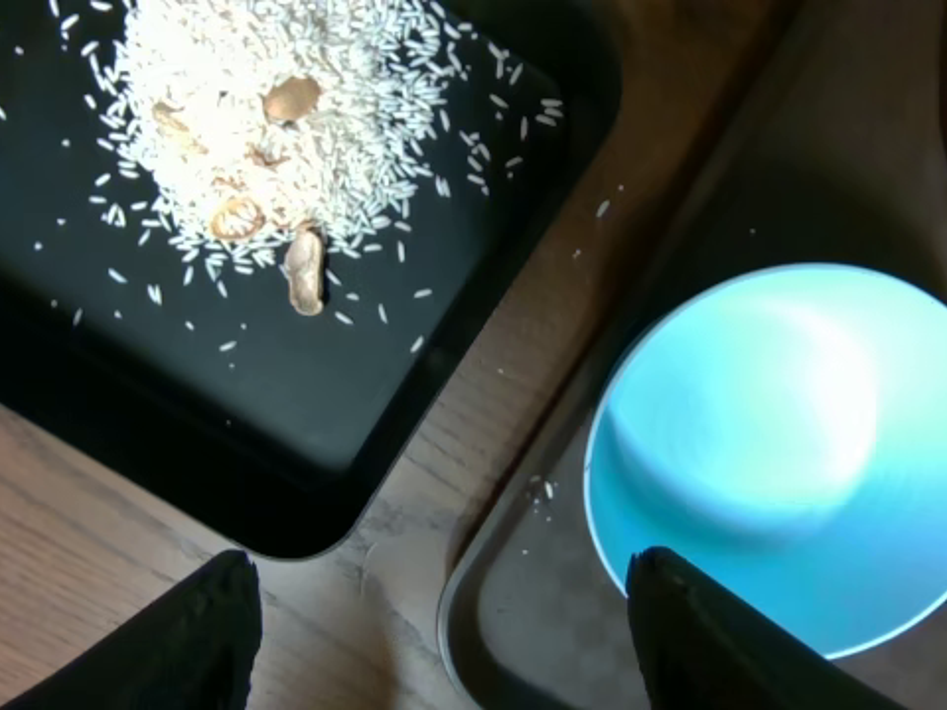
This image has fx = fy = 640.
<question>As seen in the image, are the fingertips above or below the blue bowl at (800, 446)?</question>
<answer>below</answer>
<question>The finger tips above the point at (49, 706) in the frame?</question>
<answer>yes</answer>
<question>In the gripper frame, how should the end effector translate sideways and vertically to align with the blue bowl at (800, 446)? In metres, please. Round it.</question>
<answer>0.13 to the right, 0.06 down</answer>
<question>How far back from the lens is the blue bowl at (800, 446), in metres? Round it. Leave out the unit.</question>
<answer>0.22</answer>
